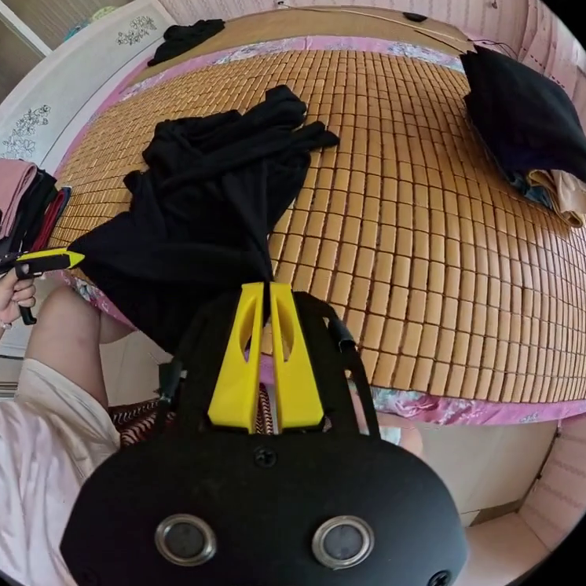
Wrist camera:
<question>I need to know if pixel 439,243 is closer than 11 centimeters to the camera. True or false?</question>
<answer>False</answer>
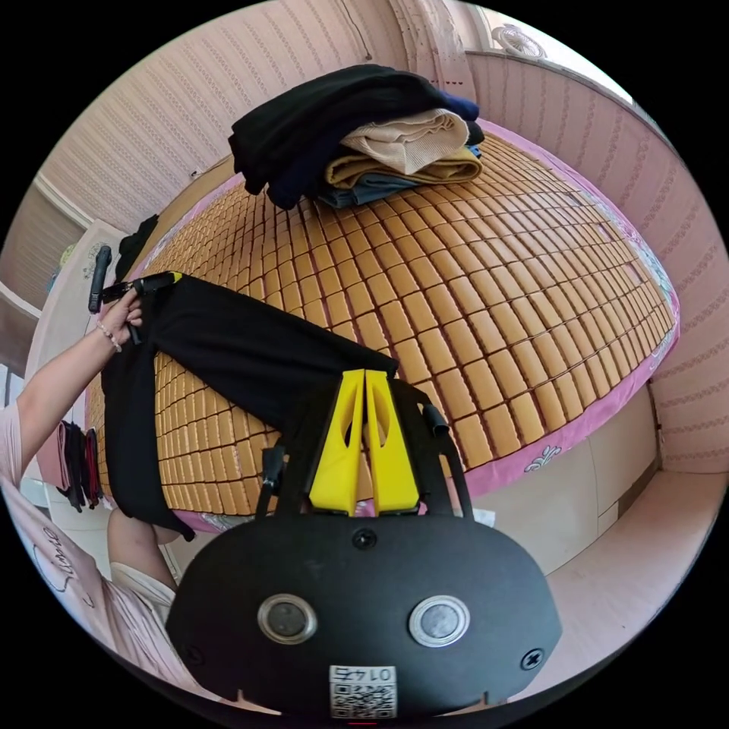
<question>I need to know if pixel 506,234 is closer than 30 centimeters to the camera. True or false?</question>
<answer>True</answer>
